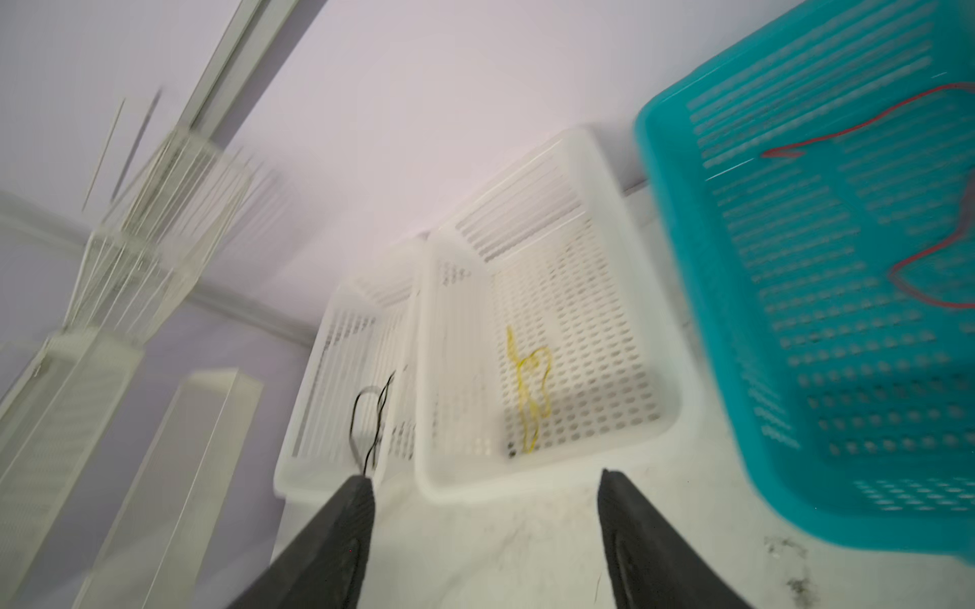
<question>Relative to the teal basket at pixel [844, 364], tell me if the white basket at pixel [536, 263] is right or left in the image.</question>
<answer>Left</answer>
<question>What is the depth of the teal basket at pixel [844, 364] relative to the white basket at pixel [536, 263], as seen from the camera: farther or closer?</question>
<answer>Closer</answer>
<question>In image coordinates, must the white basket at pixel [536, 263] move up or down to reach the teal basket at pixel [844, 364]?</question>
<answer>Down</answer>
